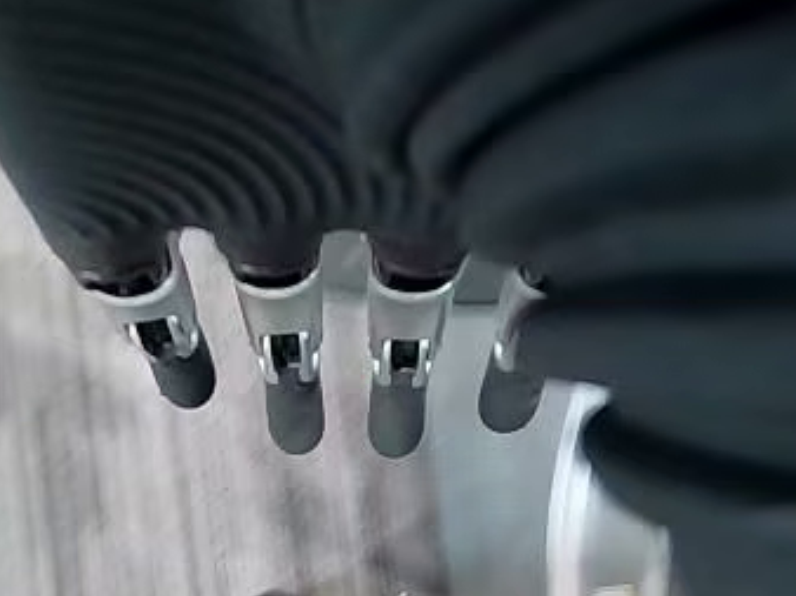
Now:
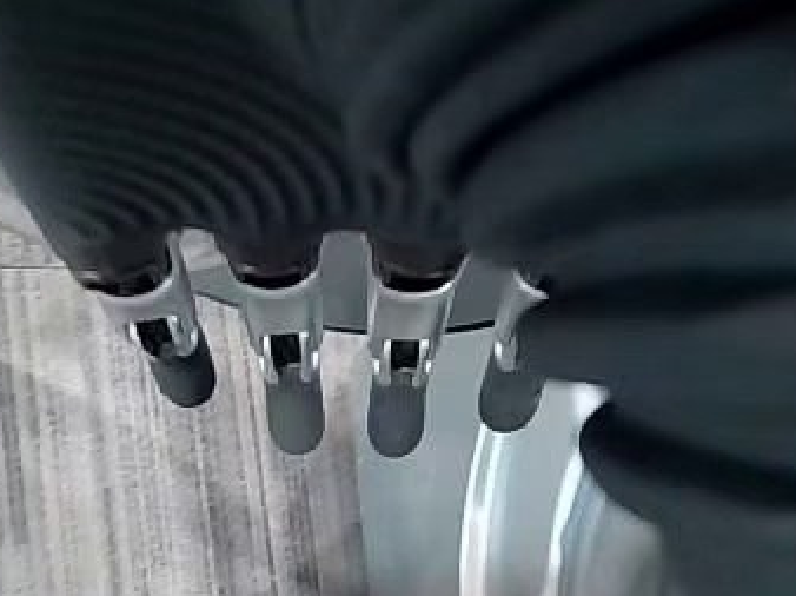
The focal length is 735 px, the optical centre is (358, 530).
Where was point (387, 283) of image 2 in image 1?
on the gripper
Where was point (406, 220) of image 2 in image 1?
on the gripper
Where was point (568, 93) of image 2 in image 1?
on the gripper
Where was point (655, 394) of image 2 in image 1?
on the gripper
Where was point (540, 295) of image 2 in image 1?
on the gripper
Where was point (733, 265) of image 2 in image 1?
on the gripper
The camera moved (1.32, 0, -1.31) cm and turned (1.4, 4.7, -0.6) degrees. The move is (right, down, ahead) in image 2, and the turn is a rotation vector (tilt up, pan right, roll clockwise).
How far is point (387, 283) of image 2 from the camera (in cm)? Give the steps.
In image 1: it moves with the camera, so can't triangulate
Depth by eye: about 14.0 cm
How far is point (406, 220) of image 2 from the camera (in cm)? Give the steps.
In image 1: it moves with the camera, so can't triangulate
Depth by eye: about 7.6 cm
